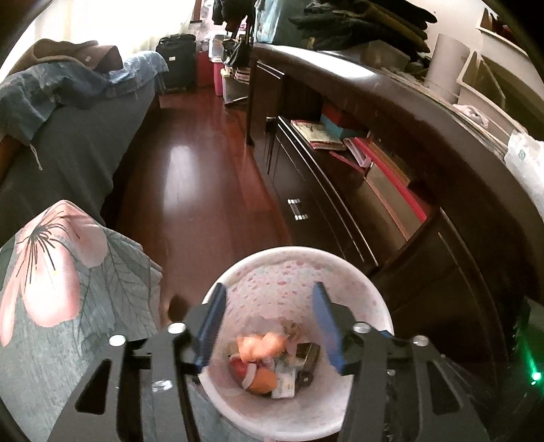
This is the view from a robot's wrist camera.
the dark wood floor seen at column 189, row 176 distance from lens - 997 millimeters
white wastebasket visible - Yes
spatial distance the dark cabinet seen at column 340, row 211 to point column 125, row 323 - 416 millimeters
